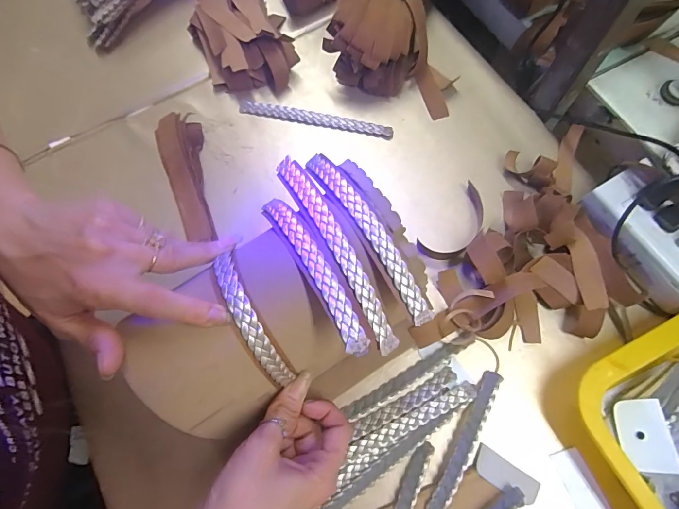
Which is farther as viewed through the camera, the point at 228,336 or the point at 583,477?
the point at 583,477

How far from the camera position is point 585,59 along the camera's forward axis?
1.119 ft

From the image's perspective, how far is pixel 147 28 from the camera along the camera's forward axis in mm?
483

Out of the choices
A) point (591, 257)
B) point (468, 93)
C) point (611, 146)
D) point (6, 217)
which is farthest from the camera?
point (468, 93)

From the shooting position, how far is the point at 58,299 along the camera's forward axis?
226 mm

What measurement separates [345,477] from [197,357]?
0.160 m

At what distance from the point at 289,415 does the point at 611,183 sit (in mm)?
337

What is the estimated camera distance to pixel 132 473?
0.317m

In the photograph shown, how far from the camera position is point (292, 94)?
43.4 centimetres

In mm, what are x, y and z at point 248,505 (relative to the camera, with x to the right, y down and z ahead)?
(-55, 152, 233)

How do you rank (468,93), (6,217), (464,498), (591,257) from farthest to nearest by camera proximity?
(468,93), (591,257), (464,498), (6,217)

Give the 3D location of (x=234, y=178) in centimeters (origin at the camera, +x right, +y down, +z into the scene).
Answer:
(-11.0, -7.9, 40.3)

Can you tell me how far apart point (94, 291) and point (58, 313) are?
0.037 m

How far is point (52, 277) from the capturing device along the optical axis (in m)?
0.224

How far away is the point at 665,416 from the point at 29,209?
47.7 centimetres

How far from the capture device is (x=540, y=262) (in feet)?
1.109

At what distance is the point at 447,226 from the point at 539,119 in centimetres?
16.1

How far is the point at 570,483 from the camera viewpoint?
297mm

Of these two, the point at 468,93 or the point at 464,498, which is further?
the point at 468,93

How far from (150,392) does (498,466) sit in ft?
0.857

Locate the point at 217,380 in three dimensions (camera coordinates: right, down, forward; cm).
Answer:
(-7.9, 8.2, 25.0)

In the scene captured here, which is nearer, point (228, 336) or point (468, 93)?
point (228, 336)

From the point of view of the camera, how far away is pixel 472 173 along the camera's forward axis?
0.391 meters
